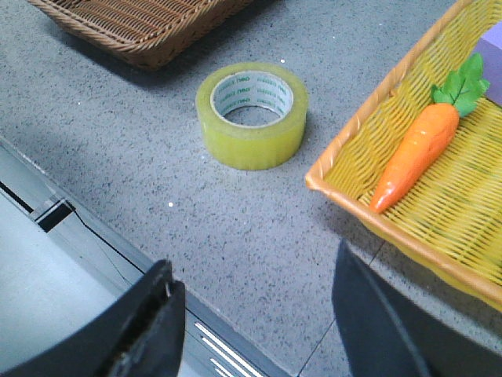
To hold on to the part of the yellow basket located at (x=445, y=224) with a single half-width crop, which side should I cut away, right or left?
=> Left.
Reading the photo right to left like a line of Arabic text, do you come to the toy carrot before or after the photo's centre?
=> Before.
